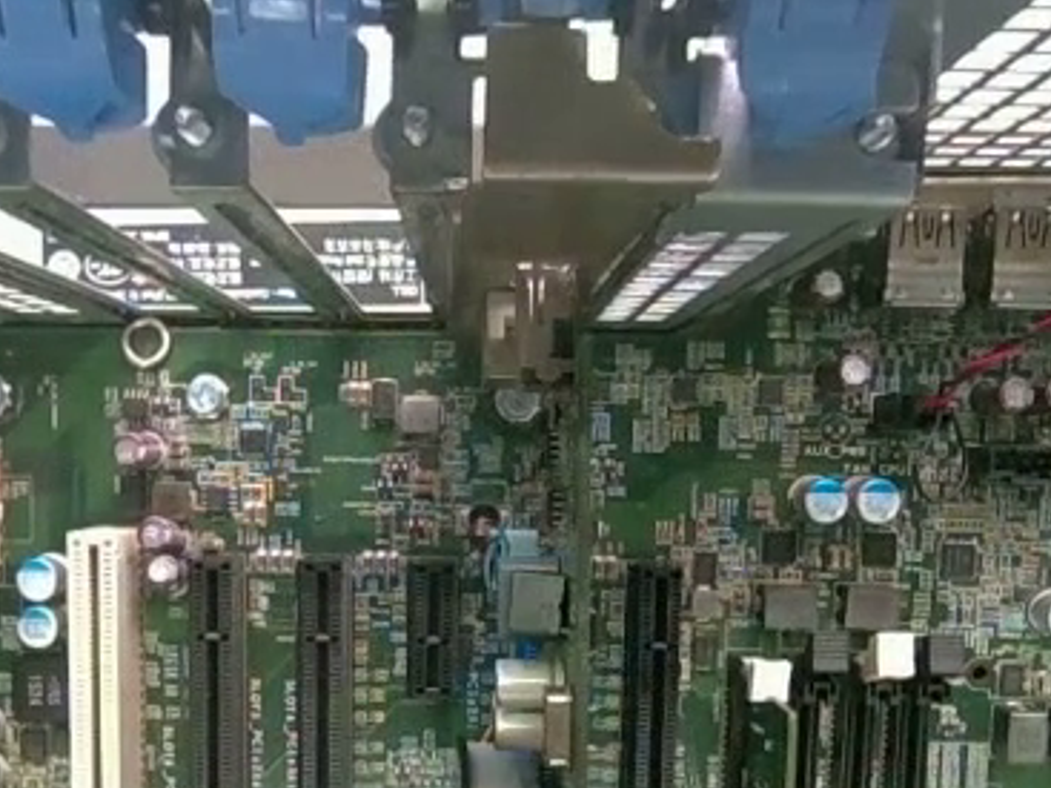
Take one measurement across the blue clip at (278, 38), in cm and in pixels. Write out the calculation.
True size ~ 1.1 cm
Edges: (216, 42), (357, 34)
Size in the image = sqrt((357 - 216)**2 + (42 - 34)**2) = 141 px
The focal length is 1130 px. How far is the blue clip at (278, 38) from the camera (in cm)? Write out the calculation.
Depth = focal length * true size / size in the image = 1130 * 1.1 / 141 = 8.8 cm
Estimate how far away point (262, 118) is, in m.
0.095
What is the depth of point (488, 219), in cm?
11.8
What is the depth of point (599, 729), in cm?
21.4
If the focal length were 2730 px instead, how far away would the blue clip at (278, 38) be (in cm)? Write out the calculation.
Depth = focal length * true size / size in the image = 2730 * 1.1 / 141 = 21.3 cm
